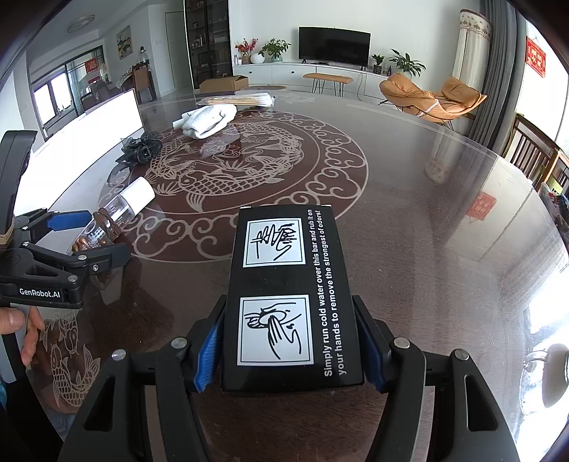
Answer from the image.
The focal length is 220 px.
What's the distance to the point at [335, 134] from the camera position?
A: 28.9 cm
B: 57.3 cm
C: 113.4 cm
A
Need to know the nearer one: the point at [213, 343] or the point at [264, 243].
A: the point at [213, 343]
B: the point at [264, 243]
A
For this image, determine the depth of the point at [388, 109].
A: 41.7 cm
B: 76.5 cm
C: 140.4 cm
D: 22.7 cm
A
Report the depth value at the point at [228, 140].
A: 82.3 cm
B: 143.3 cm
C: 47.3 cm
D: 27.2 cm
D
